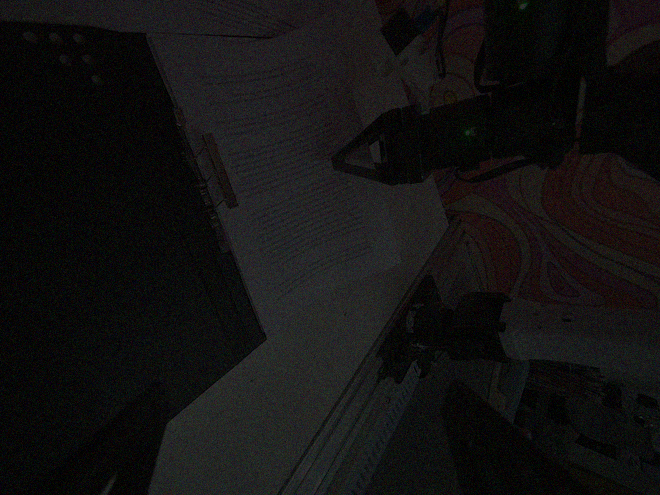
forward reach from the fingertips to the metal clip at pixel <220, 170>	0.212 m
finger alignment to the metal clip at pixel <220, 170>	left: 0.078 m, up: 0.026 m
